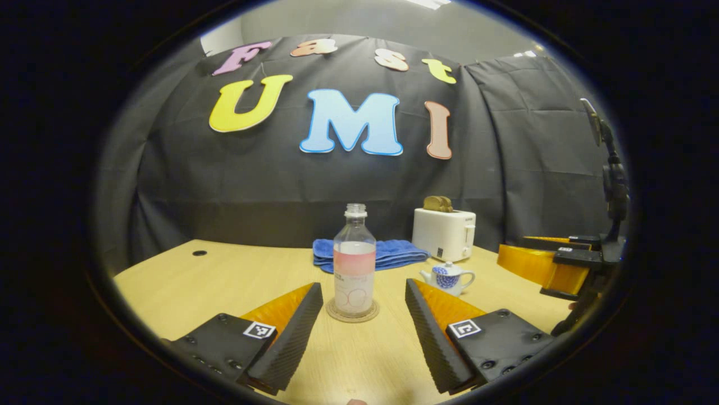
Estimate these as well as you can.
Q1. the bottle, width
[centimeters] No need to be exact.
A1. Something like 6 centimeters.

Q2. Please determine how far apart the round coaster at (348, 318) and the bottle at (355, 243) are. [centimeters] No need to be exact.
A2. Straight line: 15 centimeters.

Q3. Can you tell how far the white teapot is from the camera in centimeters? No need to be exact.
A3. It's about 27 centimeters away.

